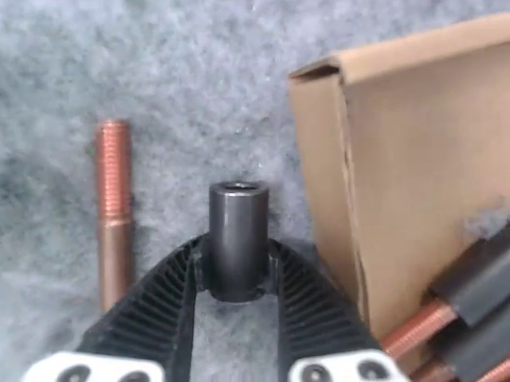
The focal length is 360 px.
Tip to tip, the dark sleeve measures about four centimetres.
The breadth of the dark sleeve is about two centimetres.
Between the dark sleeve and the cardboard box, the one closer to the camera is the dark sleeve.
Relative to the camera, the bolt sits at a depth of thirteen centimetres.
